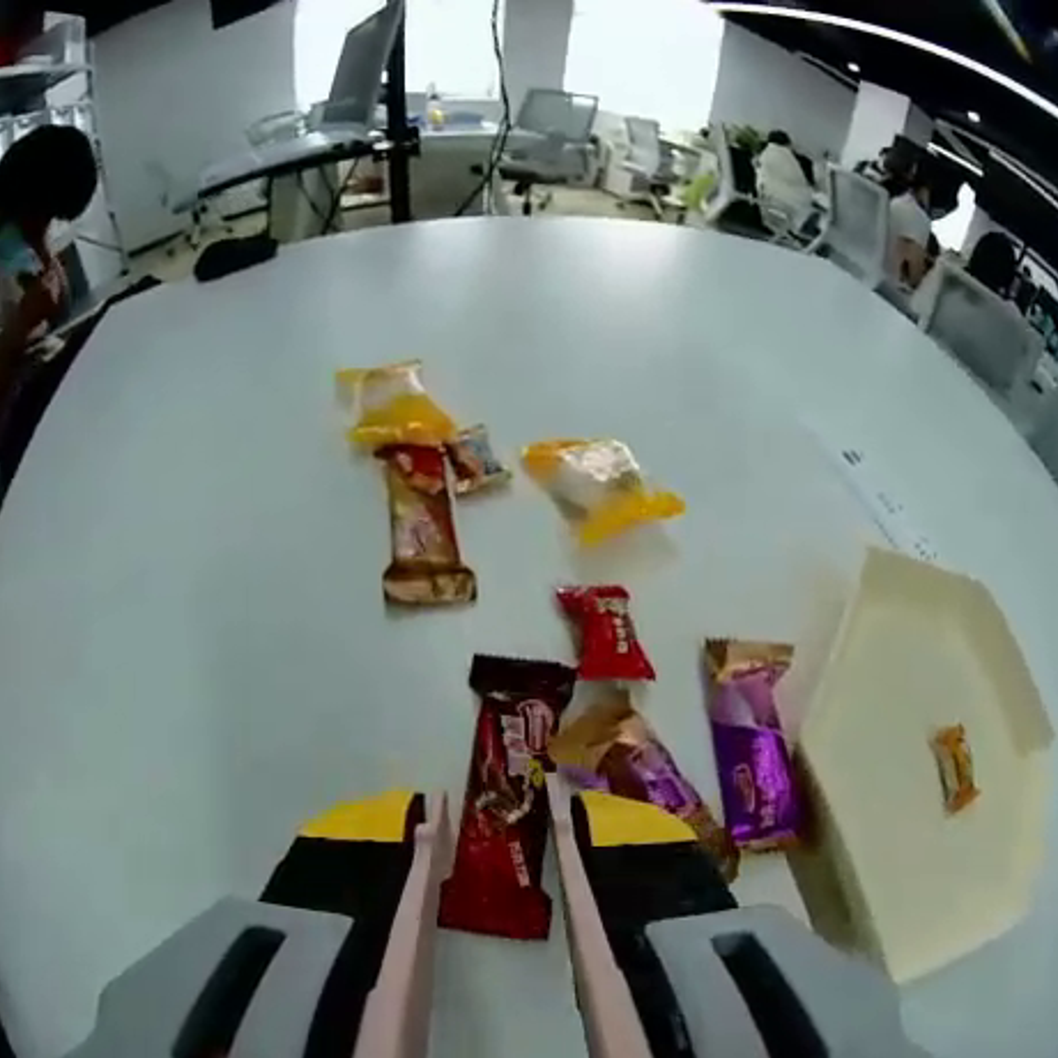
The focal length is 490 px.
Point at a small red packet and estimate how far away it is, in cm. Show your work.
Location: (610, 633)
Endpoints: (575, 642), (632, 626)
Apparent span = sqrt((632 - 575)**2 + (642 - 626)**2) = 59 px
Actual span ~ 2.2 cm
Distance = focal length * actual span / apparent span = 490 * 2.2 / 59 = 18.3 cm
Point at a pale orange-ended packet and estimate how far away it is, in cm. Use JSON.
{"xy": [599, 484], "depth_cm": 20.0}
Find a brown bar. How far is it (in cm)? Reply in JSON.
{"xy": [424, 548], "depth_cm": 19.0}
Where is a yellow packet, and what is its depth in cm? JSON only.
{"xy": [394, 410], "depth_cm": 22.5}
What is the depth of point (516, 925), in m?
0.120
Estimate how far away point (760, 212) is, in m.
1.551
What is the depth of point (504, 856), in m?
0.130
